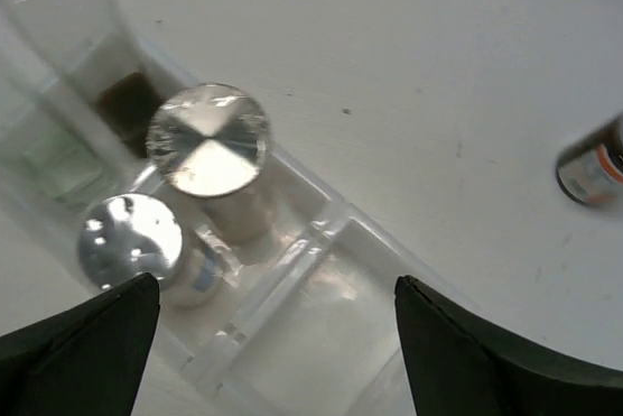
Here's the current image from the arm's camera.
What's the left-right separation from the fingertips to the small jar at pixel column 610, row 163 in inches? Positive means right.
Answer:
10.0
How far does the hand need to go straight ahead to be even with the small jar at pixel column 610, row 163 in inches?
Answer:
7.2
